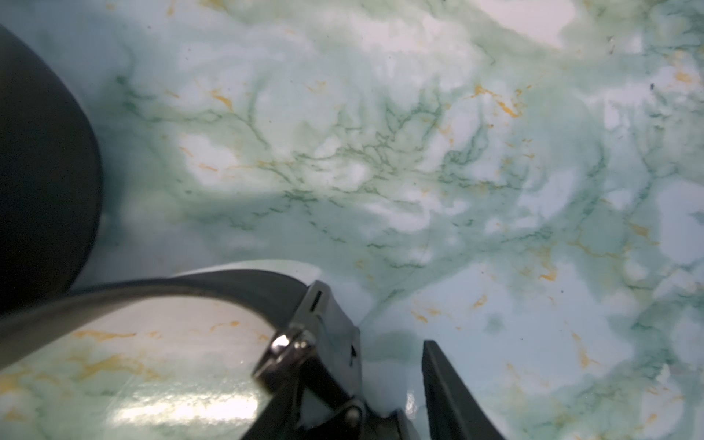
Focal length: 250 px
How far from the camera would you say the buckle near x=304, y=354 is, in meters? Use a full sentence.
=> The buckle near x=304, y=354 appears at a camera distance of 0.063 m.
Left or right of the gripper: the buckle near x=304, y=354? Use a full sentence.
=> The lateral correction needed for the buckle near x=304, y=354 is to the left.
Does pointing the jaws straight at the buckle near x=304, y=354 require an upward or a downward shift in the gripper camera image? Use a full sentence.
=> For the jaws to point directly at the buckle near x=304, y=354, the camera frame direction is up.
